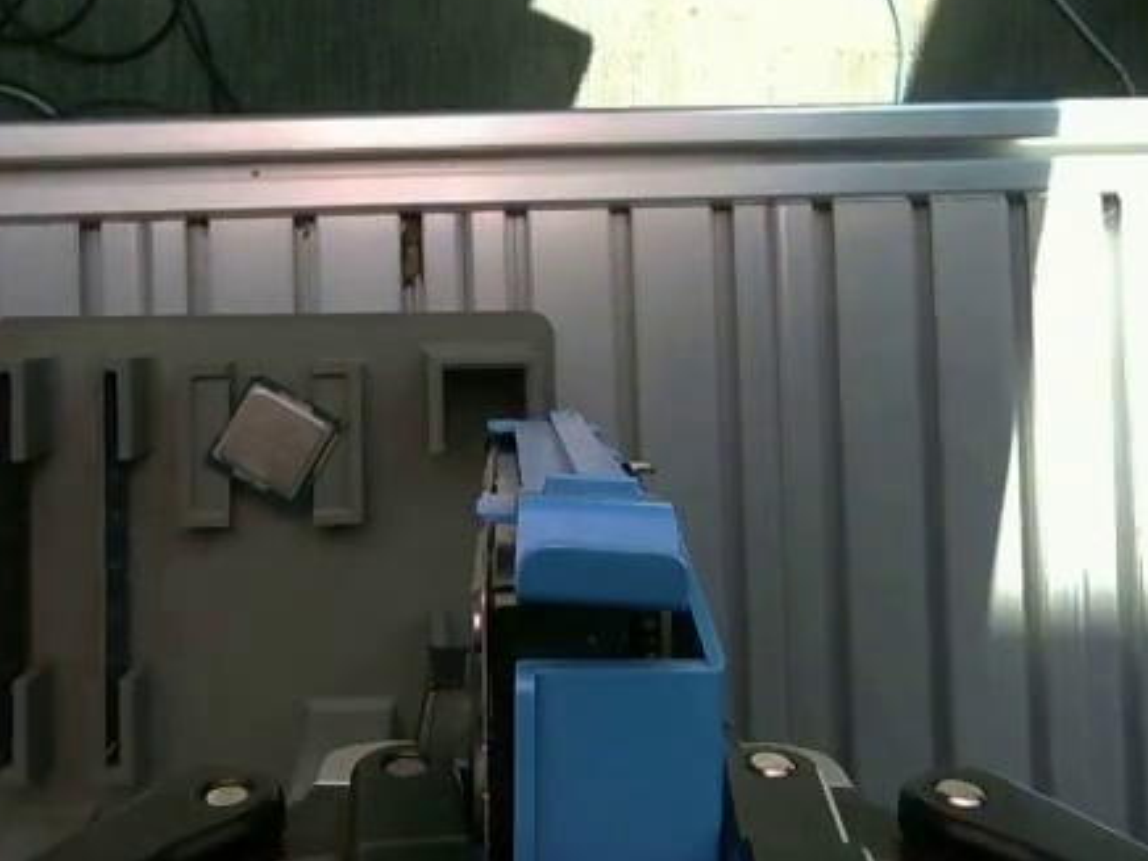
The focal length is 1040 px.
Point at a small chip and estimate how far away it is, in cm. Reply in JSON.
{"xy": [277, 438], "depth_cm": 36.9}
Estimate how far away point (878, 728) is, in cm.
40.2
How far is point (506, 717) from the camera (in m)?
0.107
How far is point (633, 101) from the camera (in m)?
1.266
